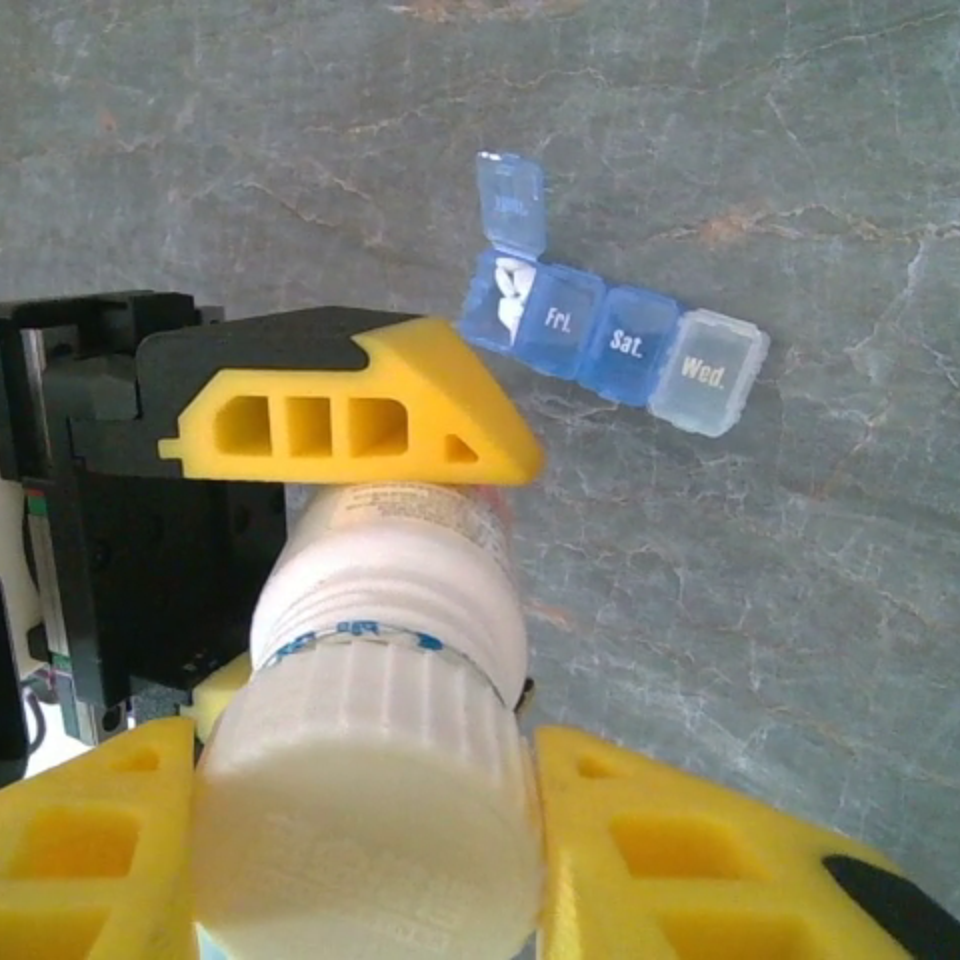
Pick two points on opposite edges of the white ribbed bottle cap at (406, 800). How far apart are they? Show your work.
True size ≈ 3.3 cm
Edge pixels: (197, 800), (533, 800)
Apparent size = 533 - 197 = 336 px
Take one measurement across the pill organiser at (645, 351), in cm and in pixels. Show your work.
True size ≈ 11.1 cm
Edge pixels: (493, 248), (760, 361)
Apparent size = √((760 - 493)² + (361 - 248)²) = 290 px
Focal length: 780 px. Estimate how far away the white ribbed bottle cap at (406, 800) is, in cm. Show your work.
Depth = focal length × true size / apparent size = 780 × 3.3 / 336 = 7.7 cm
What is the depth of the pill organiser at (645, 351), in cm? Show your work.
Depth = focal length × true size / apparent size = 780 × 11.1 / 290 = 29.9 cm
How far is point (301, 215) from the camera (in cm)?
39.7
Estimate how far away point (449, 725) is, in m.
0.078
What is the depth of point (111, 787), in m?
0.074
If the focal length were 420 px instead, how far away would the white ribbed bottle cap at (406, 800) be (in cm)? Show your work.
Depth = focal length × true size / apparent size = 420 × 3.3 / 336 = 4.1 cm
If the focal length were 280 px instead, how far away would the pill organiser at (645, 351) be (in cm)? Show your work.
Depth = focal length × true size / apparent size = 280 × 11.1 / 290 = 10.7 cm
